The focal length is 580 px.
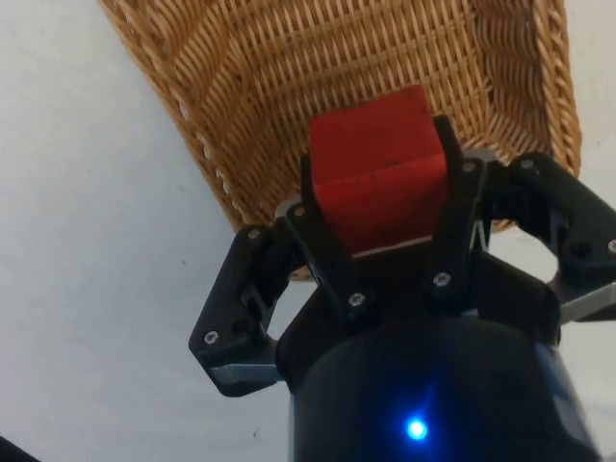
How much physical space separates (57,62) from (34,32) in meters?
0.019

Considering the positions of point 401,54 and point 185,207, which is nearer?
point 401,54

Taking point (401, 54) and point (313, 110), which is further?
point (313, 110)

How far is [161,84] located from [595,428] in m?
0.578

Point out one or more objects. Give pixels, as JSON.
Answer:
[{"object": "cube", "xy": [377, 164]}]

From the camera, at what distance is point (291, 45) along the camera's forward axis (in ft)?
1.049

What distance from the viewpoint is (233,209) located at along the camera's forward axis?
332 millimetres

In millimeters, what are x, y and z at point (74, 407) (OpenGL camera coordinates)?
(-226, -159, -567)

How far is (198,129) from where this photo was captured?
11.68 inches

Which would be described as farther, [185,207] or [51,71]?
[185,207]

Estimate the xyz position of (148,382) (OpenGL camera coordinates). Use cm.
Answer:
(-14.9, -13.1, -54.4)

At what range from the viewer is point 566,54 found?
276 mm

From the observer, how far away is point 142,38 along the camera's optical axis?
0.264 metres

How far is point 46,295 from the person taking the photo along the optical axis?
0.462 m

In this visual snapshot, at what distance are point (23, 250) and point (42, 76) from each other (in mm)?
146

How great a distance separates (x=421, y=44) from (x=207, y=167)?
0.135 meters

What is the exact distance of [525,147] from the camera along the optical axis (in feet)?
1.099

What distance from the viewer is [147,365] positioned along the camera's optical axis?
1.727 feet
